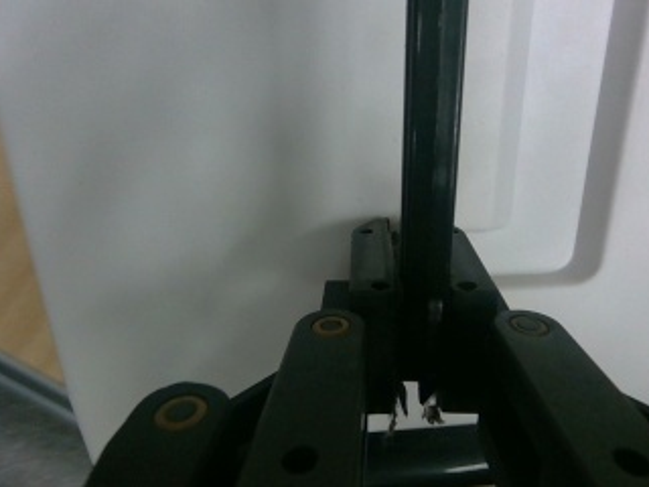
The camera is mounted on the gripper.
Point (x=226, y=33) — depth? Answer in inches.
roughly 4.6 in
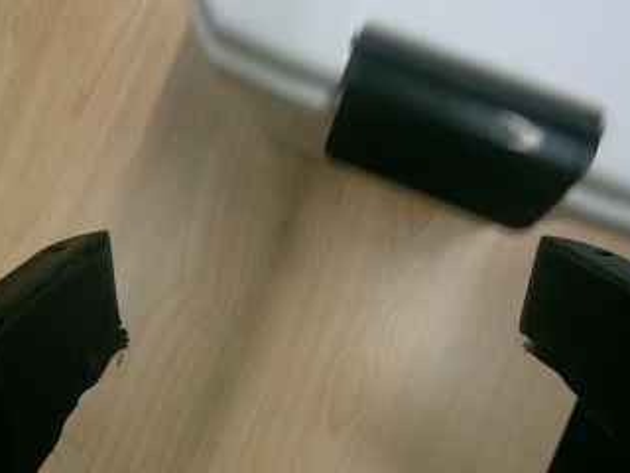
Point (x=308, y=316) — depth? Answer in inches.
roughly 10.3 in
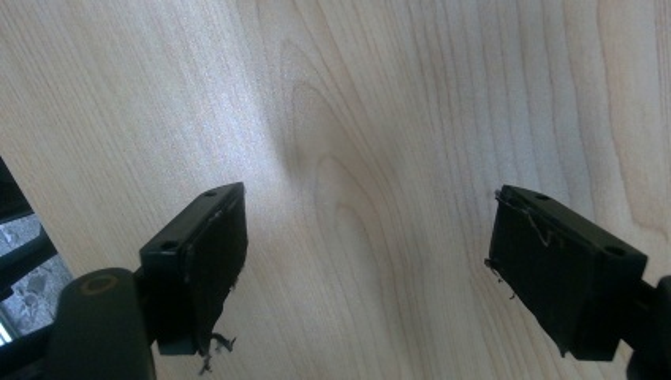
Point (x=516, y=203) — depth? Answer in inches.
roughly 3.6 in
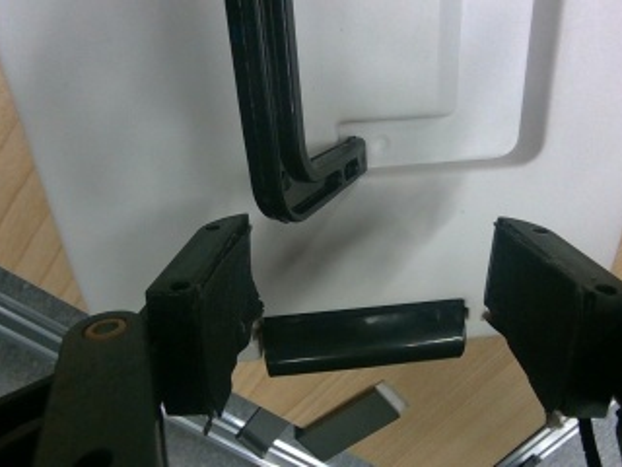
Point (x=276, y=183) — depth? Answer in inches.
roughly 3.0 in
